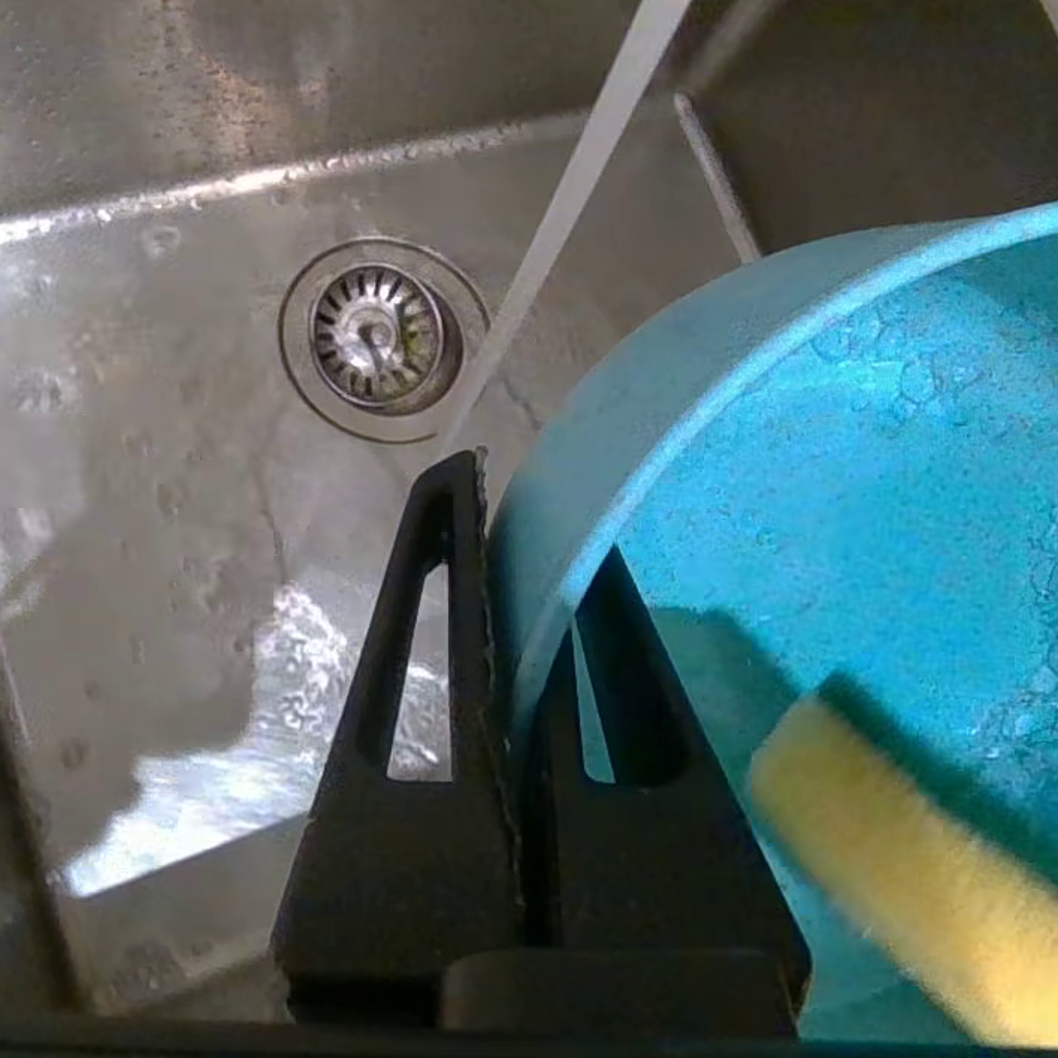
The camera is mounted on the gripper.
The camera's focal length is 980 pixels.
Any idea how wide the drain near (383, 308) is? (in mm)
Around 97 mm, I'd say.
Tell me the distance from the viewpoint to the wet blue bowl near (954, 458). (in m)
That's 0.163 m.
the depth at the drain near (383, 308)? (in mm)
Estimated at 520 mm.
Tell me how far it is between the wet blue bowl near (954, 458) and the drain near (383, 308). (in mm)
Around 387 mm, point to point.
